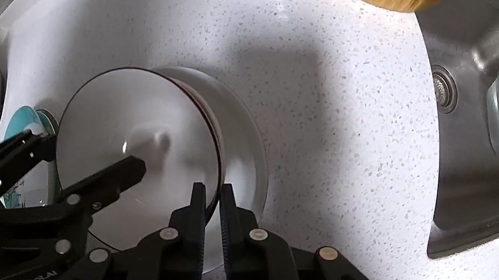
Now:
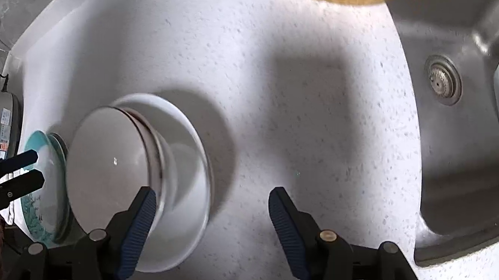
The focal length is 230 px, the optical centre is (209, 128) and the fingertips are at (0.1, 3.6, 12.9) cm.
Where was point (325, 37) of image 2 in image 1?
[362, 35]
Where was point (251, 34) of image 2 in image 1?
[289, 19]
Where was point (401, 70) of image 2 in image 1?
[426, 77]
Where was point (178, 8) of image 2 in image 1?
out of view
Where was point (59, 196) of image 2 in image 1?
[50, 179]
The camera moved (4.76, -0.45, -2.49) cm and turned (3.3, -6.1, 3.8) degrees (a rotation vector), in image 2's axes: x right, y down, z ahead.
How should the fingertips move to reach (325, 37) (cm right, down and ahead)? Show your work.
In image 1: (362, 35)
Lens distortion: too large to triangulate
Depth by eye ~ 17.9 cm
Right of the camera ~ 10.7 cm
Down from the camera ~ -8.4 cm
Offset = (right, down, depth) - fingertips = (10.7, -8.4, 17.9) - (0.1, 3.6, 12.9) = (10.6, -12.0, 5.0) cm
If I closed now, would that point be between the fingertips? no
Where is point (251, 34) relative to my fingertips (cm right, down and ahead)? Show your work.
In image 1: (289, 19)
Lens distortion: too large to triangulate
Depth by eye ~ 21.3 cm
Right of the camera ~ 4.3 cm
Down from the camera ~ -9.4 cm
Offset = (right, down, depth) - fingertips = (4.3, -9.4, 21.3) - (0.1, 3.6, 12.9) = (4.2, -13.0, 8.4) cm
If I closed now, would that point be between the fingertips? no
